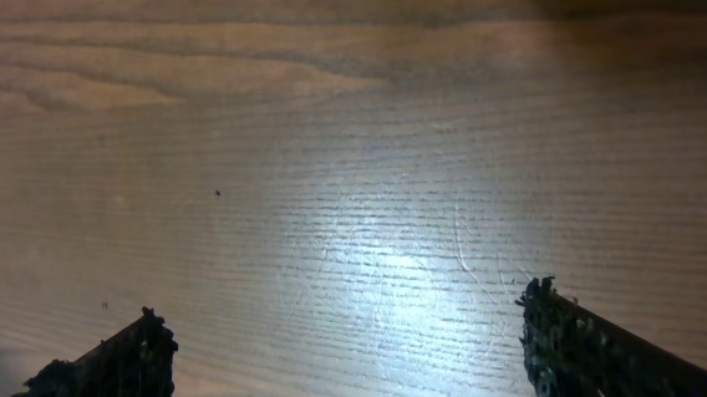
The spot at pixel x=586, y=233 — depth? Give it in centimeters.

Close to 16.4 centimeters.

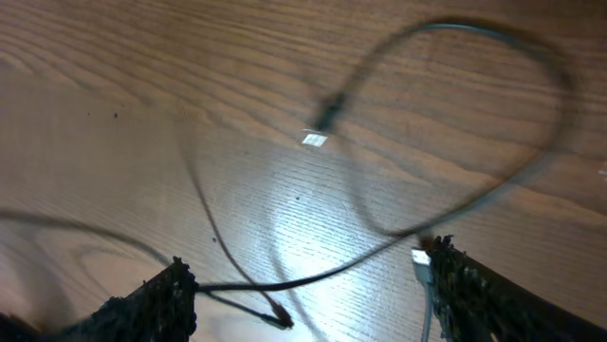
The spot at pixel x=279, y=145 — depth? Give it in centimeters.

Close to 27.5 centimeters.

